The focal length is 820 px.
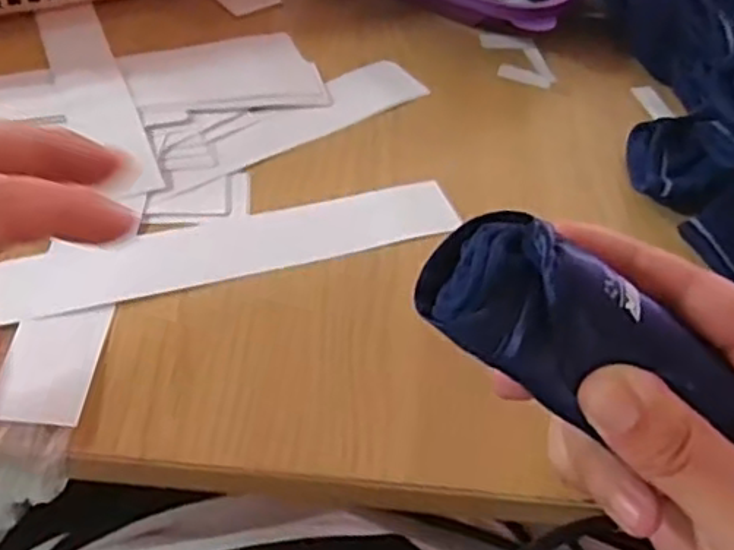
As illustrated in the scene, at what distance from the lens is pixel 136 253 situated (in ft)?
1.18

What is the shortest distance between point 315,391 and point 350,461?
32mm

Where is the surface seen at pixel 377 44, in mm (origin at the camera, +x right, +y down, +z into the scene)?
(6, -140, 484)

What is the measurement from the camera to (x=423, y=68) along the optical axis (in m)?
0.47

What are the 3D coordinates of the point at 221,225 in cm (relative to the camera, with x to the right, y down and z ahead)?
(-6.8, -2.3, 37.8)

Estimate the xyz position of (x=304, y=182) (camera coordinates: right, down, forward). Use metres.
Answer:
(-0.031, -0.047, 0.404)

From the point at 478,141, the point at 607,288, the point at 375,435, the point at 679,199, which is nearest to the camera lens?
the point at 607,288

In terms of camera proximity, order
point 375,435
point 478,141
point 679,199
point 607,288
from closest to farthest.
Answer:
point 607,288
point 375,435
point 679,199
point 478,141

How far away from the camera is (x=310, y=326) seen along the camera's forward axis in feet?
1.14

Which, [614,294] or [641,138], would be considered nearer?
[614,294]

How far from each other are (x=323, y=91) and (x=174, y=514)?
0.23 m

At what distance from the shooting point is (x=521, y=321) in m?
0.23

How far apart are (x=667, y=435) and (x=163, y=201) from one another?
0.793 ft

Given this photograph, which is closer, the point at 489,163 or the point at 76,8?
the point at 489,163

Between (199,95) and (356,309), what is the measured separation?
0.16 meters

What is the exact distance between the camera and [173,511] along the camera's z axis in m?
0.42

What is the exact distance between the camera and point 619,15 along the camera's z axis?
0.49m

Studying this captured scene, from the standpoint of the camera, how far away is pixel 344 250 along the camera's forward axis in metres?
0.38

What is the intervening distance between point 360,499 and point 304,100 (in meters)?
0.22

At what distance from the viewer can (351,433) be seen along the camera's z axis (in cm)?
31.6

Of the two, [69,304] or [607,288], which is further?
[69,304]

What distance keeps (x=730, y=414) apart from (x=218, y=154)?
0.26 m

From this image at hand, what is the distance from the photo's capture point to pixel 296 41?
0.48 meters
